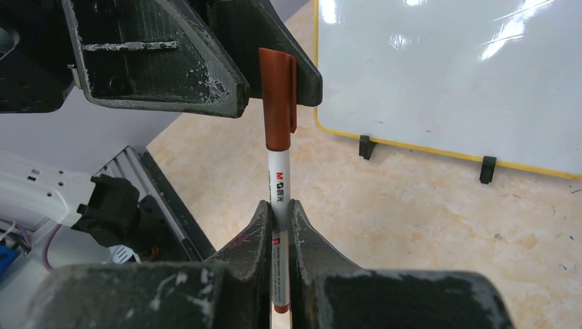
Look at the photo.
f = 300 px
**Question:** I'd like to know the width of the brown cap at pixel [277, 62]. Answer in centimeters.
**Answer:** 1.4

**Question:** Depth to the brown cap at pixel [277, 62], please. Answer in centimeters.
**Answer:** 11.2

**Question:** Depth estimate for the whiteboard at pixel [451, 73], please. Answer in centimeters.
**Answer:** 34.4

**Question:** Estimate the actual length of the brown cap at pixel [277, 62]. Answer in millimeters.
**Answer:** 40

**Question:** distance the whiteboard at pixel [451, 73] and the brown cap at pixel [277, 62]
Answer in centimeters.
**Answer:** 31.0

